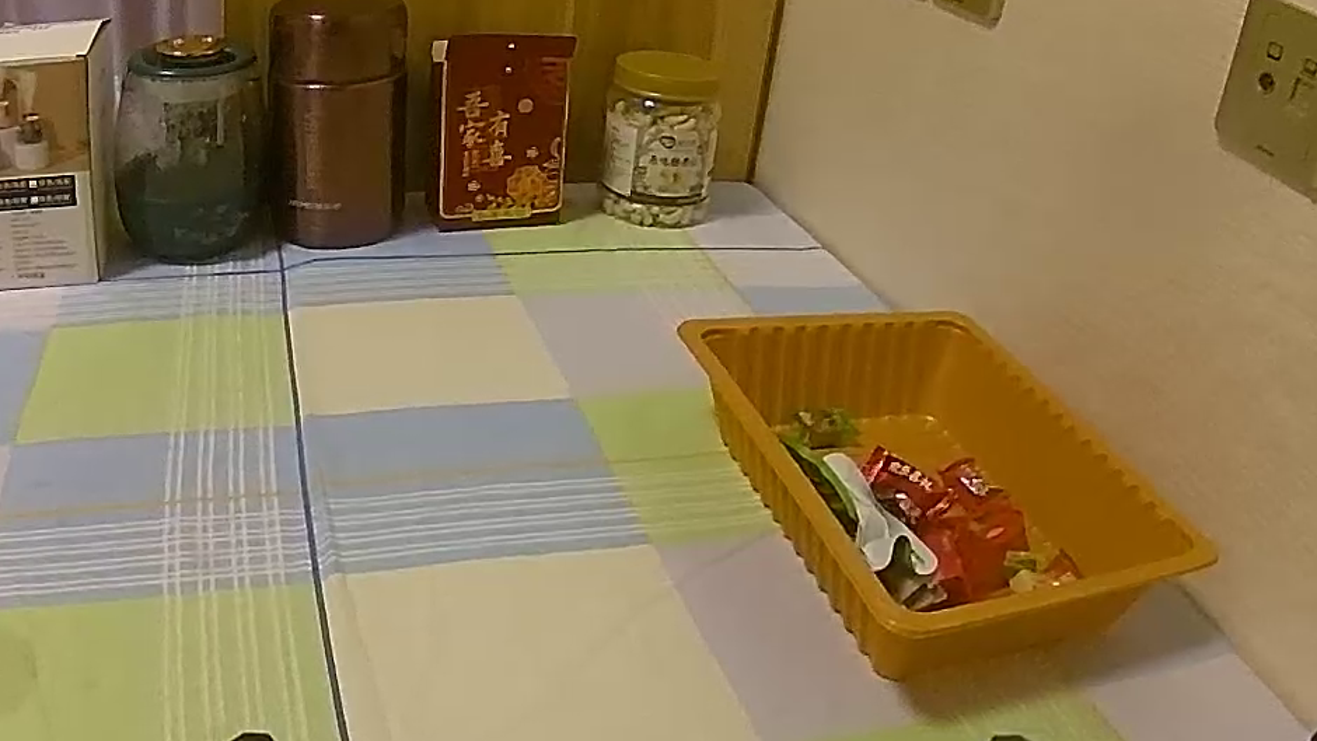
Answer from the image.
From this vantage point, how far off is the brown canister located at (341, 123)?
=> Around 75.6 cm.
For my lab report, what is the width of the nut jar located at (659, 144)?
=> Around 9.8 cm.
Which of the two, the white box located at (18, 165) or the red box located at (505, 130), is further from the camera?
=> The red box.
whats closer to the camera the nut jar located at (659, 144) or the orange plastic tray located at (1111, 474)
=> The orange plastic tray.
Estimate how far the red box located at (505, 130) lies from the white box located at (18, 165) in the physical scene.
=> Around 38.6 cm.
